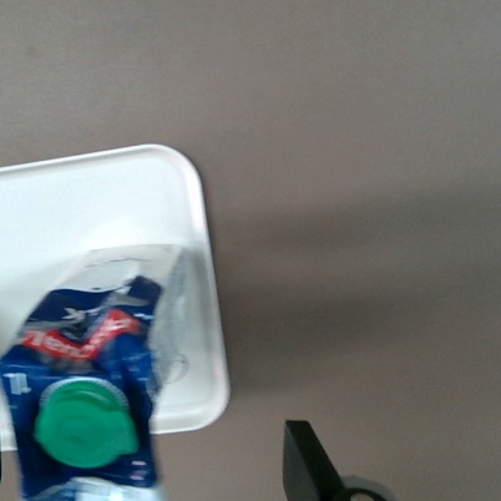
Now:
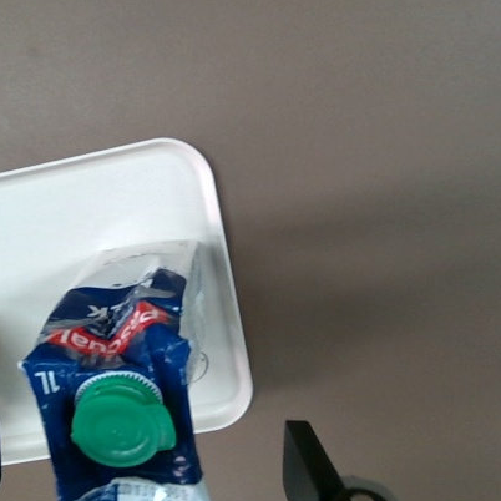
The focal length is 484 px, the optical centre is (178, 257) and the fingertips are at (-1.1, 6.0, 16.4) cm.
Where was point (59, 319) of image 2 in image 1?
[36, 321]
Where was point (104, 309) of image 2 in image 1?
[80, 312]
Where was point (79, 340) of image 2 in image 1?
[52, 344]
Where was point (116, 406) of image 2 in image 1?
[80, 411]
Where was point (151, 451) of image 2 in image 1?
[111, 454]
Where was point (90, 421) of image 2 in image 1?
[55, 423]
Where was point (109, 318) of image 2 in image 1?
[84, 322]
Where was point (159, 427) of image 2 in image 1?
[120, 432]
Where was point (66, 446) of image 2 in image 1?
[32, 446]
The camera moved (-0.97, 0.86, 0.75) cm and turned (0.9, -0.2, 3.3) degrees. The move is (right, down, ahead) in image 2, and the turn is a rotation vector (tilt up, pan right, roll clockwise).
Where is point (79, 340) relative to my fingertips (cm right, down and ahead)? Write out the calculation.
In image 1: (52, 344)
Lens distortion: small
Corrected for the turn = (52, 344) rotated by (-0.9, 0.2, -3.3) degrees = (59, 359)
Disparity in x = 59 − 79 = -20 px
Pixels from centre = 59 − 178 = -119 px
Depth = (focal length × move right − pixels from centre × move ahead) ÷ disparity = (484 × (-0.97) − (-119) × 0.75) ÷ (-20) = (-469.48 − (-89.25)) ÷ (-20) = -380.23 ÷ (-20) = 19.0 cm
Right of the camera = (x − centre x) × depth ÷ focal length = (79 − 178) × 19.0 ÷ 484 = -3.9 cm
Down from the camera = (y − centre y) × depth ÷ focal length = (340 − 257) × 19.0 ÷ 484 = 3.3 cm
From the fingertips = (right, down, depth) − fingertips = (-3.9, 3.3, 19.0) − (-1.1, 6.0, 16.4) = (-2.8, -2.7, 2.6) cm
If I closed now, would that point be between the fingertips? no
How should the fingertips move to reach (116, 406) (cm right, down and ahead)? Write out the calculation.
In image 1: (80, 411)
Lens distortion: small
Corrected for the turn = (80, 411) rotated by (-0.9, 0.2, -3.3) degrees = (91, 425)
Disparity in x = 91 − 116 = -25 px
Pixels from centre = 91 − 178 = -87 px
Depth = (focal length × move right − pixels from centre × move ahead) ÷ disparity = (484 × (-0.97) − (-87) × 0.75) ÷ (-25) = (-469.48 − (-65.25)) ÷ (-25) = -404.23 ÷ (-25) = 16.2 cm
Right of the camera = (x − centre x) × depth ÷ focal length = (116 − 178) × 16.2 ÷ 484 = -2.1 cm
Down from the camera = (y − centre y) × depth ÷ focal length = (406 − 257) × 16.2 ÷ 484 = 5.0 cm
From the fingertips = (right, down, depth) − fingertips = (-2.1, 5.0, 16.2) − (-1.1, 6.0, 16.4) = (-1.0, -1.0, -0.2) cm
If I closed now, would that point be between the fingertips? yes
